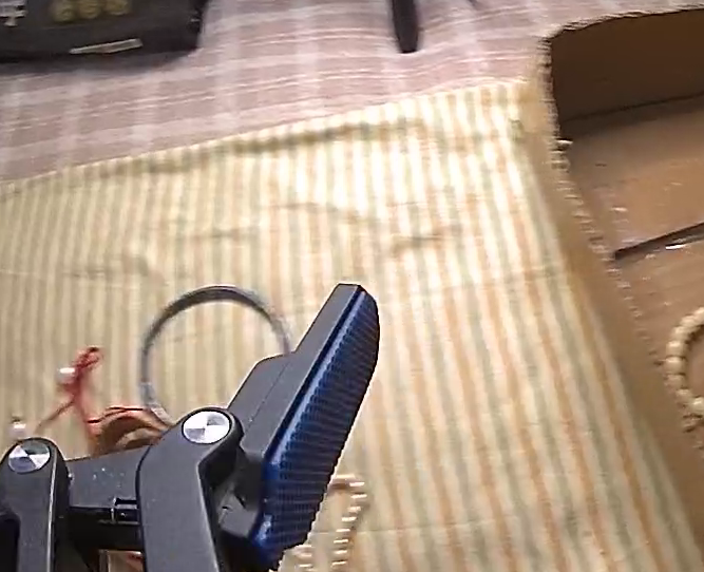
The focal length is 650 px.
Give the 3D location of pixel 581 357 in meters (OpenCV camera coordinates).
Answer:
(0.094, 0.032, 0.264)

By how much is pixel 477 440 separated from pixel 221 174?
0.175 m

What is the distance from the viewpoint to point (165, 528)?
0.071 meters

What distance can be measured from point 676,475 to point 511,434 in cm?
6.7

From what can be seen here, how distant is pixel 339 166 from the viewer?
0.316 metres

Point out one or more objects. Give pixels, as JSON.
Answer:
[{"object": "dark bangle", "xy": [210, 322]}]

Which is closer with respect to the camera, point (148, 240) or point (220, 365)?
point (220, 365)

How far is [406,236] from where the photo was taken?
0.299 meters

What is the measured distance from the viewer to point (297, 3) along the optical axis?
0.382m

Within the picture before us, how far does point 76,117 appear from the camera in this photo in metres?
0.351

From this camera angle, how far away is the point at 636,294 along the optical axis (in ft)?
0.878

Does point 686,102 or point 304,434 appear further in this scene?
point 686,102

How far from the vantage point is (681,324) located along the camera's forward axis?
25.8 centimetres

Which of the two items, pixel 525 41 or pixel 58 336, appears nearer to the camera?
pixel 58 336

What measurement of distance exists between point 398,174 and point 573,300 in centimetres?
10.3

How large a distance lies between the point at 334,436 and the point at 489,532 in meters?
0.163

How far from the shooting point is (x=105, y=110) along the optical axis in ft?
1.154

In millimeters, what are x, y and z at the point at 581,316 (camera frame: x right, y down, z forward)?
(98, 15, 271)
